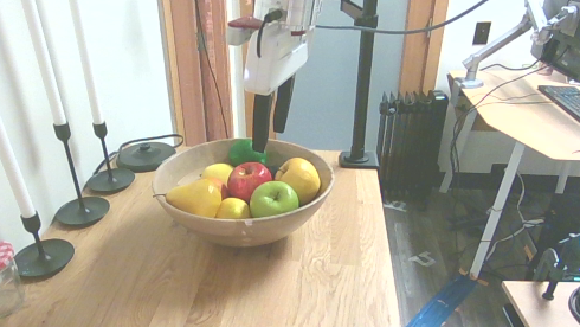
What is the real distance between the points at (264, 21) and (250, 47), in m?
0.035
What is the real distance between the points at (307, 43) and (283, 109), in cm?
10.4
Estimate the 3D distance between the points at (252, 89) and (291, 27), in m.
0.101
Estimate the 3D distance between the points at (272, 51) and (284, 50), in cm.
5.7
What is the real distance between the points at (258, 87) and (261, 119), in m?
0.073
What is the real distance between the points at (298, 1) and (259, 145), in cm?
19.7
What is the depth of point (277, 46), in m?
0.569
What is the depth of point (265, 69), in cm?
57.1
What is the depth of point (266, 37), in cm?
56.2
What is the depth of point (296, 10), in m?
0.586
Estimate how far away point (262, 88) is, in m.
0.581
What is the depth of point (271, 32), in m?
0.565
